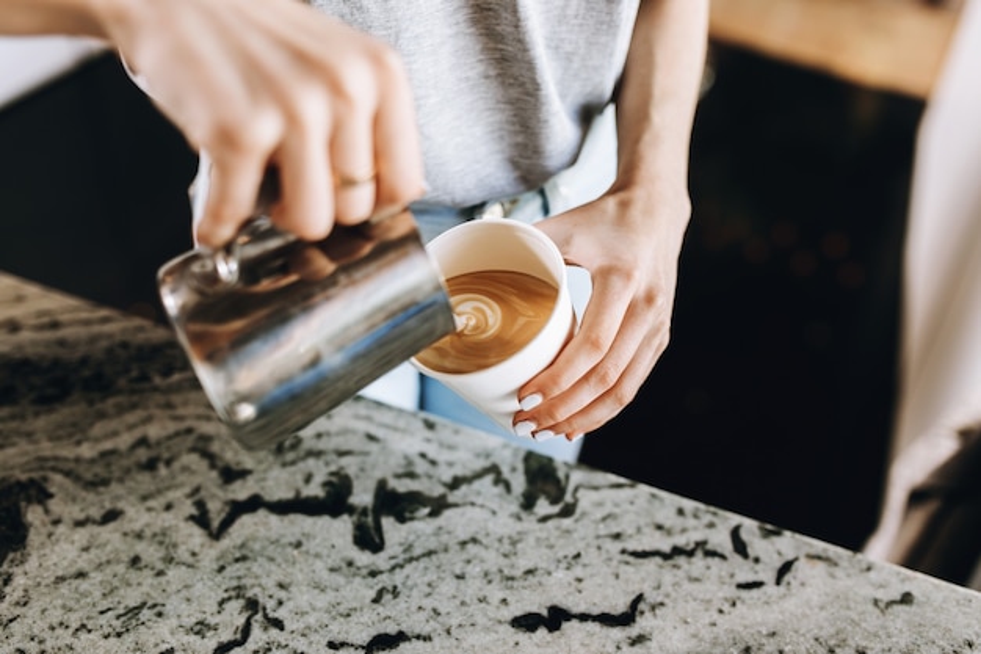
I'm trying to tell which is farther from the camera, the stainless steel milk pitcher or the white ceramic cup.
The white ceramic cup
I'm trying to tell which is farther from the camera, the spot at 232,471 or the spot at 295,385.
The spot at 232,471
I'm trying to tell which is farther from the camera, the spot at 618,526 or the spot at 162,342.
The spot at 162,342
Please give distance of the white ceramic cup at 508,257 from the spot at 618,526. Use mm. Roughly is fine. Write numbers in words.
One hundred thirty-two millimetres
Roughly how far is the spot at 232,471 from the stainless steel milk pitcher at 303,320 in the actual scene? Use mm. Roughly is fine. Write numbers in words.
One hundred fifty-eight millimetres
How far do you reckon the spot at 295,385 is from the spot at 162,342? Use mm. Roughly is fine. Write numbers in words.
Two hundred fourteen millimetres
